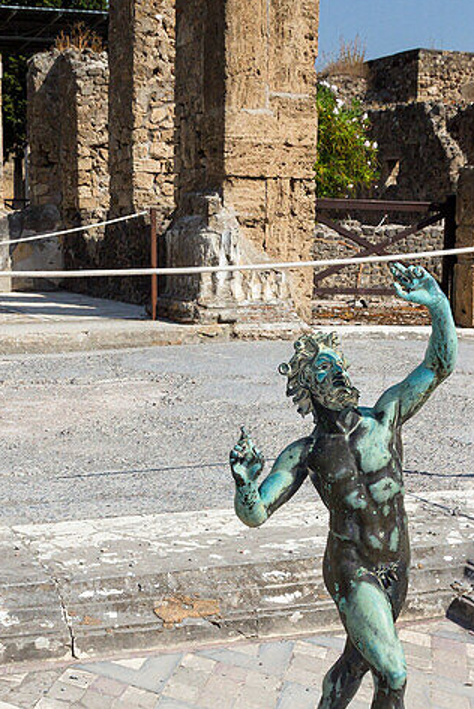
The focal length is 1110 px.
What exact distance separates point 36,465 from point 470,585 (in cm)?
251

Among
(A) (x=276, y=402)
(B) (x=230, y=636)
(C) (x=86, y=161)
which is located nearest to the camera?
(B) (x=230, y=636)

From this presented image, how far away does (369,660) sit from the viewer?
2.02 meters

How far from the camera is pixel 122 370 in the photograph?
890cm

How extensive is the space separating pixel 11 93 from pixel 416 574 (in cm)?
3216

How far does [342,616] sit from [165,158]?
495 inches

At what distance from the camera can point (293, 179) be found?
11.7m

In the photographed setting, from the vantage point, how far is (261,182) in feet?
37.9

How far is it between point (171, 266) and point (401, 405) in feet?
33.1

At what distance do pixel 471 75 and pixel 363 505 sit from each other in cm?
2540

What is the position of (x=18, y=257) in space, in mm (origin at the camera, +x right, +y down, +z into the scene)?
(-3374, -1484, 17353)

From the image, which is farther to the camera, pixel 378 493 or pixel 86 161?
pixel 86 161

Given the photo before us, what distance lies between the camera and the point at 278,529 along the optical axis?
14.8ft

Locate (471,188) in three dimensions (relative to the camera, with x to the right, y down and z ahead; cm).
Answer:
(268, -188, 1306)

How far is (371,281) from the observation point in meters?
13.9

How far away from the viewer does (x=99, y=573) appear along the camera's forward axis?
3858 millimetres

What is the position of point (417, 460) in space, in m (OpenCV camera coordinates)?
(0.98, 0.58, 6.02)

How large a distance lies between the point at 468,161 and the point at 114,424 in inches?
608

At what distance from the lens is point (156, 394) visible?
25.8ft

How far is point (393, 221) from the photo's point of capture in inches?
821

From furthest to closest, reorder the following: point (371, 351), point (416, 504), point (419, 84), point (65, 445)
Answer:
point (419, 84) > point (371, 351) > point (65, 445) > point (416, 504)

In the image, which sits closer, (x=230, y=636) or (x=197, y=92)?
(x=230, y=636)

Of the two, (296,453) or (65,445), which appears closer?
(296,453)
